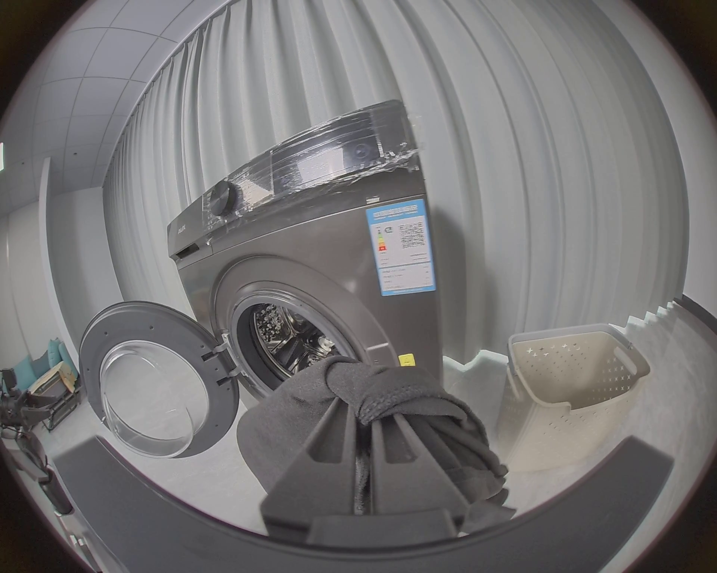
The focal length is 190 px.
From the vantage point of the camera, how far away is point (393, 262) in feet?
0.78

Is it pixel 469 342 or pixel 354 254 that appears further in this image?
pixel 469 342

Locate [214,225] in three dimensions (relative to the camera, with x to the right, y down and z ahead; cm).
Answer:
(-26.3, -11.1, 29.2)

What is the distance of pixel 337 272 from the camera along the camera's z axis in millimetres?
265

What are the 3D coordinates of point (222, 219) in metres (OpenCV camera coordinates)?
(-0.236, -0.116, 0.282)

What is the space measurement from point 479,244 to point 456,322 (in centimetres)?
35.2

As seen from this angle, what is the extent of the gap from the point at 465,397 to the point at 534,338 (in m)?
0.40

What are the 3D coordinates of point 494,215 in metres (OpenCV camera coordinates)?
(0.543, -0.286, 0.657)

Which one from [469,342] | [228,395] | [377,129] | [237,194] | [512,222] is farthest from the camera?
[469,342]

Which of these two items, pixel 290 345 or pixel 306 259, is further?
pixel 290 345

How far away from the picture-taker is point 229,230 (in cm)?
29.2

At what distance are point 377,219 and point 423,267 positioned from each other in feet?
0.26

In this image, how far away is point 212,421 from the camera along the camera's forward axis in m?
0.38

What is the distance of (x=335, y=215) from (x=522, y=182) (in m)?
0.78

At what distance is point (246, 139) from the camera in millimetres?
761

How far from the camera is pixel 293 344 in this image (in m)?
0.70

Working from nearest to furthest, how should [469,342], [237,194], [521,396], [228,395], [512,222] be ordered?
[237,194] < [521,396] < [228,395] < [512,222] < [469,342]

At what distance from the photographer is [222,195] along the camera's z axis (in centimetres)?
26.0

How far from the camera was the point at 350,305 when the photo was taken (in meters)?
0.28

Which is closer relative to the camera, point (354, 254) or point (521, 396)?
point (354, 254)

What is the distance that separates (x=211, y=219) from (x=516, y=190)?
93.7cm

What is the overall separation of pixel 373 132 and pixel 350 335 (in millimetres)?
286

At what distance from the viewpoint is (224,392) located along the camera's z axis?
0.41 meters
